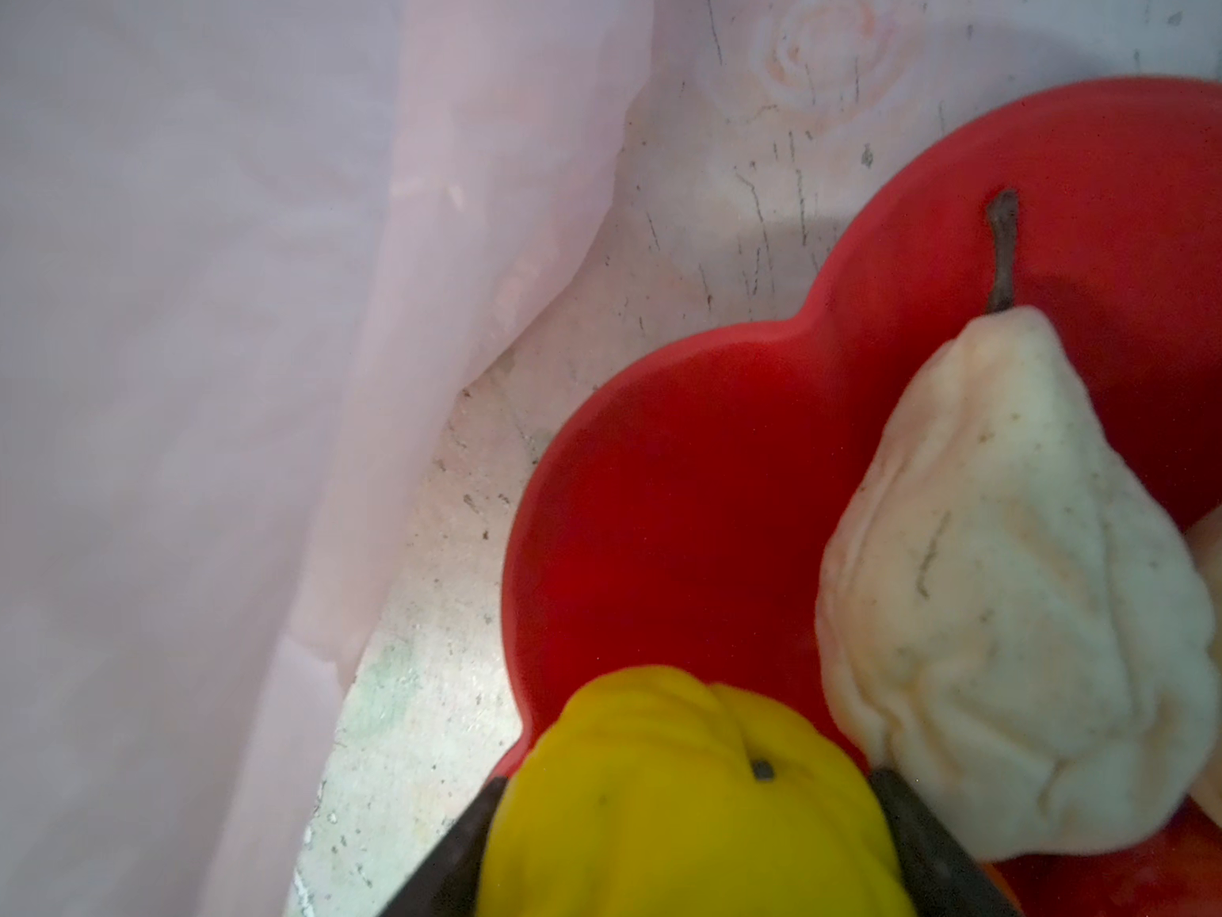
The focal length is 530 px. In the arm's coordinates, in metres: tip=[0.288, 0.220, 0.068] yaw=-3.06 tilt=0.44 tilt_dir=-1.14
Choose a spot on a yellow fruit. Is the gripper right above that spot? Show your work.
Yellow fruit: at (677, 854)
Spot straight below the gripper: (708, 666)
Gap right in the picture ~ 0.004 m
Gap up in the picture ~ 0.010 m, ignoring height (the point only appears below the landing spot because of the viewpoint)
Picture right, in the arm's axes = (cos(yaw), sin(yaw)) = (cos(-3.06), sin(-3.06)) = (-0.997, -0.082)
Picture up, in the arm's axes = (-sin(yaw), cos(yaw)) = (0.082, -0.997)
Move = gap right * picture right + gap up * picture up = 0.004 * (-0.997, -0.082) + 0.010 * (0.082, -0.997) = (-0.003, -0.010) m
New position = tip + move = (0.288, 0.220) + (-0.003, -0.010) = (0.285, 0.210) m
Length of the move = sqrt((-0.003)**2 + (-0.010)**2) = 0.010 m
Lined up (within 0.02 m)? 0.010 < 0.02, so yes
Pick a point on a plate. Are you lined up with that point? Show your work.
Plate: at (651, 508)
Spot straight below the gripper: (708, 666)
Gap right in the picture ~ -0.009 m
Gap up in the picture ~ 0.045 m
Picture right, in the arm's axes = (cos(yaw), sin(yaw)) = (cos(-3.06), sin(-3.06)) = (-0.997, -0.082)
Picture up, in the arm's axes = (-sin(yaw), cos(yaw)) = (0.082, -0.997)
Move = gap right * picture right + gap up * picture up = -0.009 * (-0.997, -0.082) + 0.045 * (0.082, -0.997) = (0.013, -0.044) m
New position = tip + move = (0.288, 0.220) + (0.013, -0.044) = (0.301, 0.176) m
Length of the move = sqrt(0.013**2 + (-0.044)**2) = 0.046 m
Lined up (within 0.02 m)? 0.046 >= 0.02, so no
